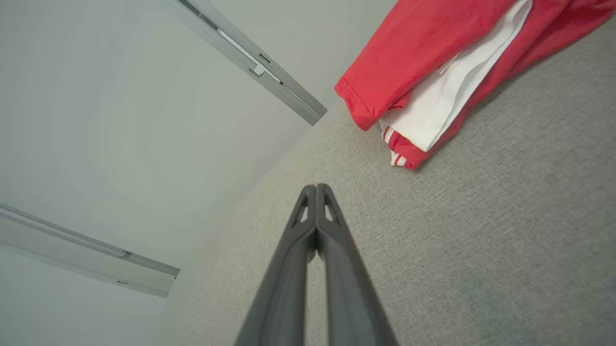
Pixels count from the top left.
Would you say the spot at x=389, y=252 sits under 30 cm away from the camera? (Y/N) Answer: Y.
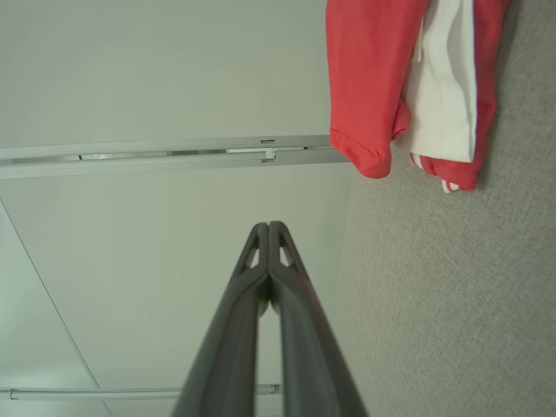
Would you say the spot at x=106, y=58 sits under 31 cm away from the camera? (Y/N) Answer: N.
